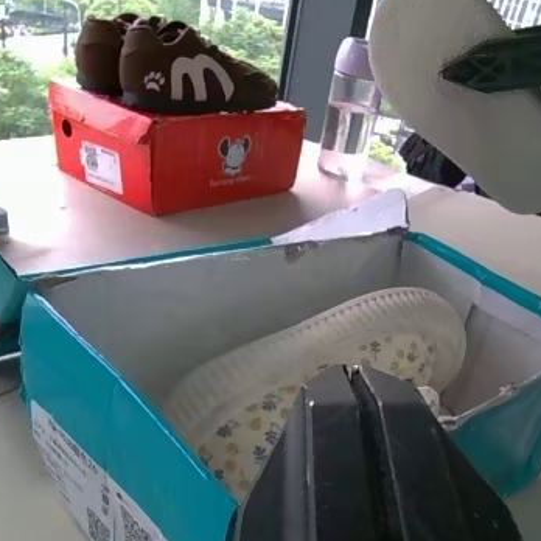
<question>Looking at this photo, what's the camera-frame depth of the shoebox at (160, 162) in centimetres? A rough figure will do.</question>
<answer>51 centimeters.</answer>
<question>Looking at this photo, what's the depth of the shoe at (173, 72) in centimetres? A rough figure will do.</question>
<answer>50 centimeters.</answer>
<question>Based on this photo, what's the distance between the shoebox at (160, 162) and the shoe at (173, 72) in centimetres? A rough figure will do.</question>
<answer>8 centimeters.</answer>
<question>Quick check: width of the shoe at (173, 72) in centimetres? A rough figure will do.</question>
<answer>6 centimeters.</answer>
